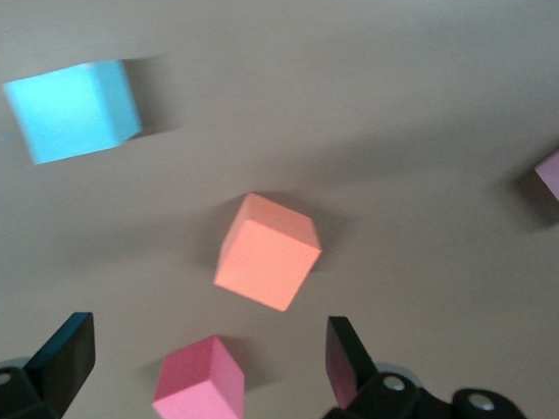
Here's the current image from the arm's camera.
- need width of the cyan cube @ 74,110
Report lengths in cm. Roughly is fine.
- About 6 centimeters, judging by the image.
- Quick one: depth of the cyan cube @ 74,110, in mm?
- About 268 millimeters from the camera.
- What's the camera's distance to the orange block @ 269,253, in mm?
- Around 294 millimeters.
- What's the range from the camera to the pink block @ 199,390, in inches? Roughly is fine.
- I'd estimate 13 inches.
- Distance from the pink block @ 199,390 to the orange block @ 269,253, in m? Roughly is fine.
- 0.15 meters
